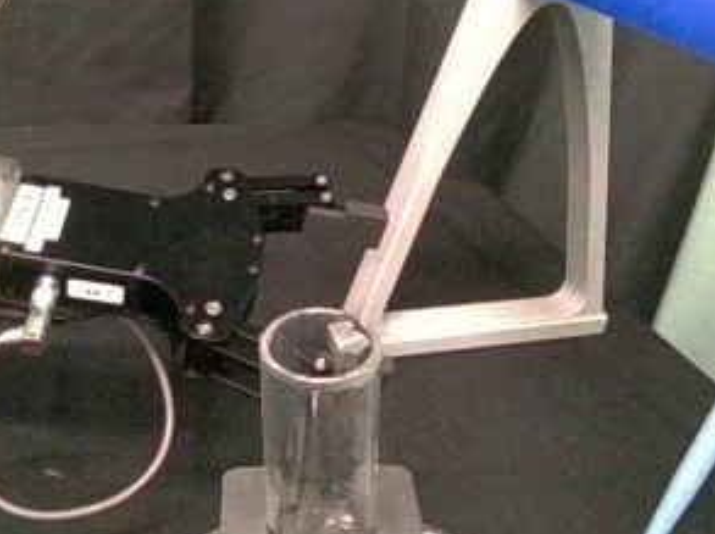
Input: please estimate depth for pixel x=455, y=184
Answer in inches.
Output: The camera is 30.6in from pixel x=455, y=184.
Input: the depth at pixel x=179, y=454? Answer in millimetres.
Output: Roughly 438mm from the viewpoint.
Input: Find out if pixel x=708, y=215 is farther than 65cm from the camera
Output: Yes.
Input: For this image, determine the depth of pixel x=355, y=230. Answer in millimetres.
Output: 666mm.
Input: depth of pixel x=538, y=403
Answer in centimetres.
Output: Around 52.6cm.
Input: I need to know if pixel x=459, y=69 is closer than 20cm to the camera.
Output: No.
